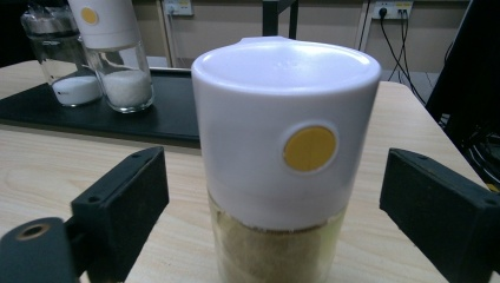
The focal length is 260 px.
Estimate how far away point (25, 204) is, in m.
0.21
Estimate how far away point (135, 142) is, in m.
0.29
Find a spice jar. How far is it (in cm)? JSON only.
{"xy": [105, 18], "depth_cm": 25.6}
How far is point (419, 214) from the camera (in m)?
0.08
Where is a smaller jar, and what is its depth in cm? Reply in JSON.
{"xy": [48, 25], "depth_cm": 29.0}
